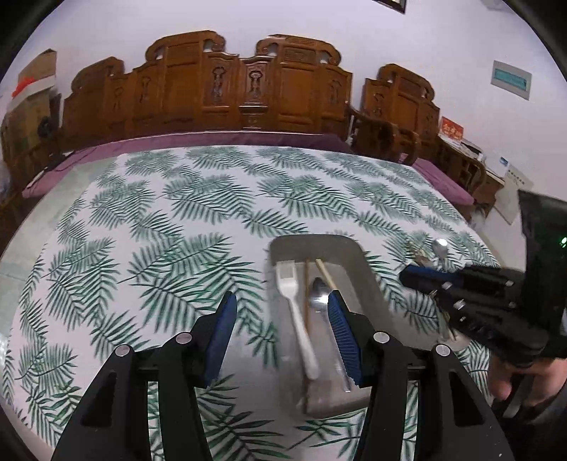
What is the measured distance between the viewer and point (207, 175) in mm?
478

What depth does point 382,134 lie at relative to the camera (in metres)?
0.82

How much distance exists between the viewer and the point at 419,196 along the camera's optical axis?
21.75 inches

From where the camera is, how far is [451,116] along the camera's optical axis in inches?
46.59

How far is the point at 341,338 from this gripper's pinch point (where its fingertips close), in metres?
0.05

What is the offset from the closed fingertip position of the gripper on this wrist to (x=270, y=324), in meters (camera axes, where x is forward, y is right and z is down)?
(0.110, -0.015, 0.062)

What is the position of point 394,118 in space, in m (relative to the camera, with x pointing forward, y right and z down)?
(1.204, 0.775, -0.857)

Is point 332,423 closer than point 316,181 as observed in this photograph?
Yes

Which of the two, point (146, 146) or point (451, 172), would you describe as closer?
point (146, 146)

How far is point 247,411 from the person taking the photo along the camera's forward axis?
163mm

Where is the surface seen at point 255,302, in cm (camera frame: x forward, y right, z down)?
(25.9, -3.4, 7.5)

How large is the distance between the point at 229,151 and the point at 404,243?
52.7cm

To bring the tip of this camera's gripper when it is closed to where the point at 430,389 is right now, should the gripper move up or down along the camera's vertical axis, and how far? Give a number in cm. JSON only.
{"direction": "down", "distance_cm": 1.8}

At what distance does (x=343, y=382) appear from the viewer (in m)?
0.19

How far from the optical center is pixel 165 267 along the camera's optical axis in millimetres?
276

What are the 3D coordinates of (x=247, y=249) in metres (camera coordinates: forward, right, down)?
(0.323, -0.053, 0.012)

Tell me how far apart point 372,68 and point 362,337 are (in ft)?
5.33

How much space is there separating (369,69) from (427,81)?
1.667 ft

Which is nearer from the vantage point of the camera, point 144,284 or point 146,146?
point 144,284

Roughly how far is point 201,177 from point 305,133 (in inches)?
37.21

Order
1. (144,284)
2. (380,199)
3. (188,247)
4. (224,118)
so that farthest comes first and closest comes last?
1. (224,118)
2. (380,199)
3. (188,247)
4. (144,284)

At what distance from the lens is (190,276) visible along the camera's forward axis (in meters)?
0.27

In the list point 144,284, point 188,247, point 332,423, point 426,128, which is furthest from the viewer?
point 426,128

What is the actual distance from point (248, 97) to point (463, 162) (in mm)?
1476

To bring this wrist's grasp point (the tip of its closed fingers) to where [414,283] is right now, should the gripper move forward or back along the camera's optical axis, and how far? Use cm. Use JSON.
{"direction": "forward", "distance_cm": 3.4}

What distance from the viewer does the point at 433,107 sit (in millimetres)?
1148
